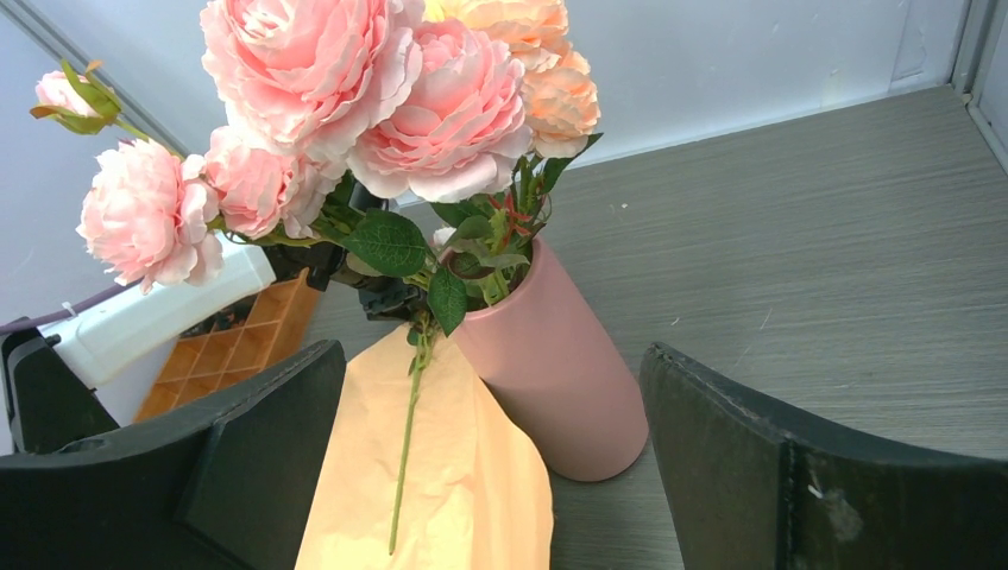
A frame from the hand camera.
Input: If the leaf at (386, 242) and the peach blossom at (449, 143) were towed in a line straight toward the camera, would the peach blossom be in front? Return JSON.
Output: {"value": "yes"}
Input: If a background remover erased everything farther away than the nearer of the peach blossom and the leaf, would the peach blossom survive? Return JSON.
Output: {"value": "yes"}
